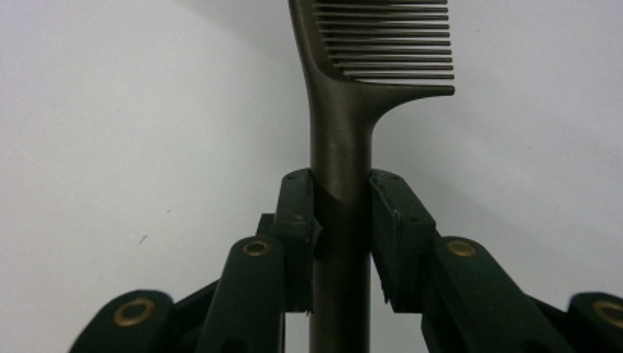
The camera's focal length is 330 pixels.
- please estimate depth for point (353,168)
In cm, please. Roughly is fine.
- ~8 centimetres
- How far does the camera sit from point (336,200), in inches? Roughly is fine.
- ~3 inches
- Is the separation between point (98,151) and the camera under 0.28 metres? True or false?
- true
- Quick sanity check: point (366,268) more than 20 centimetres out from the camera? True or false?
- false
